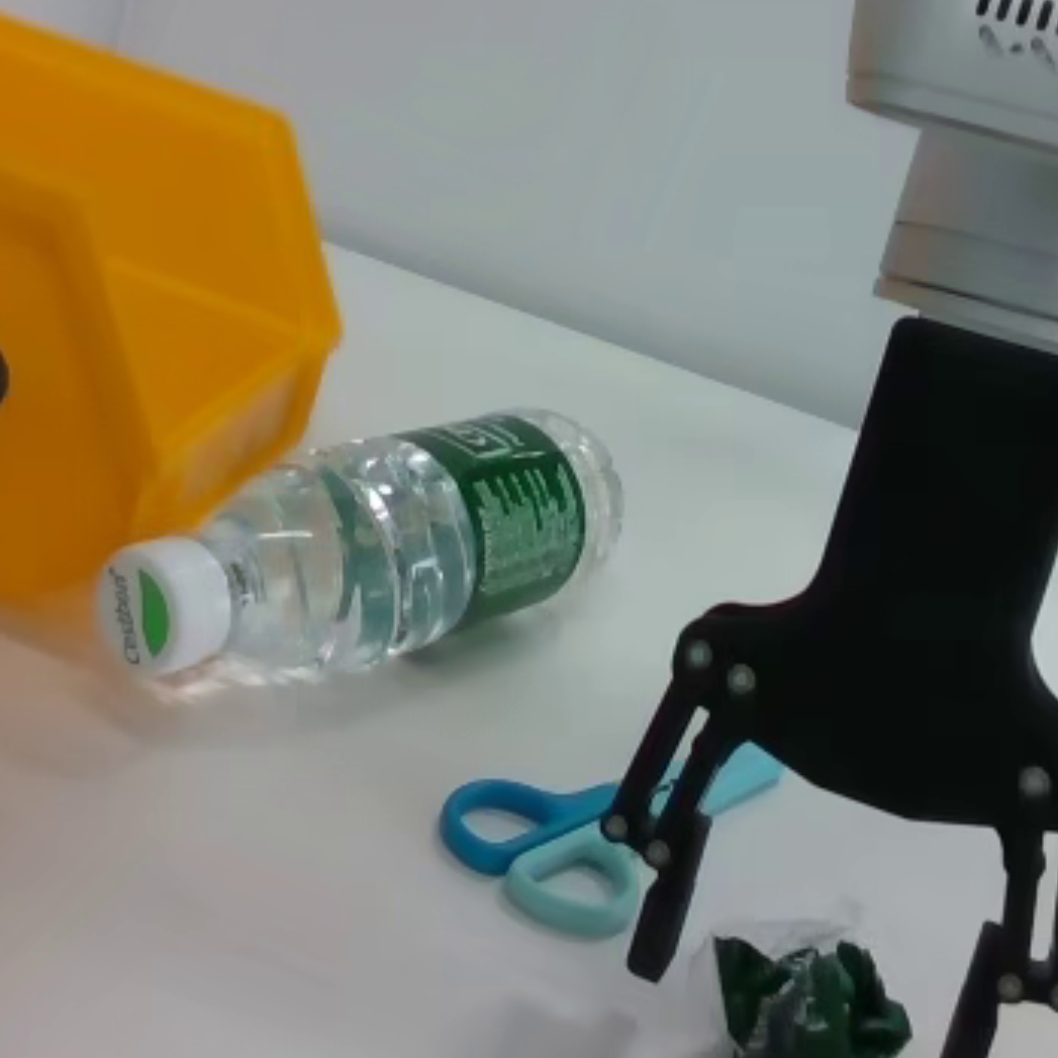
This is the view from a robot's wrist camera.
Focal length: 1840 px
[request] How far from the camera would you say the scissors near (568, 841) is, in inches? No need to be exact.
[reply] 18
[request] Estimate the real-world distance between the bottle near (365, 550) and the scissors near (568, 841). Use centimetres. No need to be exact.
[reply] 9
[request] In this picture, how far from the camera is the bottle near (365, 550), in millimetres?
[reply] 476
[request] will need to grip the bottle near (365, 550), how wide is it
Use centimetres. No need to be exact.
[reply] 6
